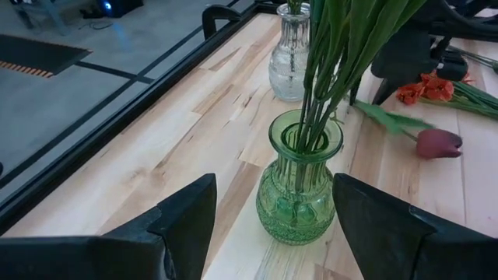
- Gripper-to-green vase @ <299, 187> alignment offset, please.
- Jog 2.7cm to the right and 4.3cm down.
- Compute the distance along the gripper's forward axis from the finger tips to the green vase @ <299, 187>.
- Estimated 7.5cm.
